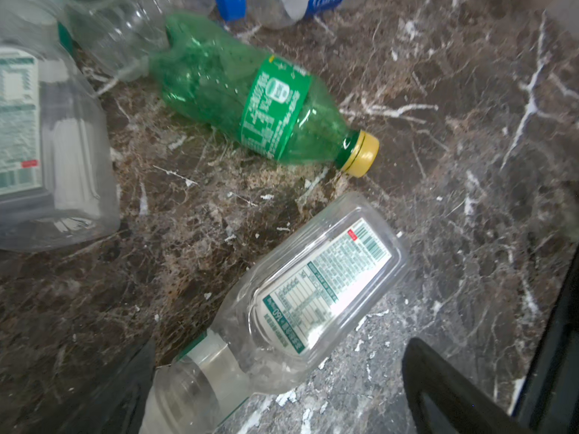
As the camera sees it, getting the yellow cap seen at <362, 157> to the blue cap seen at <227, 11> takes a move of 100 mm to the left, 118 mm up and 32 mm forward.
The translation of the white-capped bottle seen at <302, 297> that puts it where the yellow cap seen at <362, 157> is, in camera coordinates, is 46 mm to the right, 75 mm up and 50 mm forward.
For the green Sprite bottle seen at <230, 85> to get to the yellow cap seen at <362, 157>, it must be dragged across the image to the right.
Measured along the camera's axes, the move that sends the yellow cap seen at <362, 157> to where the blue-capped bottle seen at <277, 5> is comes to 59 mm to the left, 128 mm up and 39 mm forward.
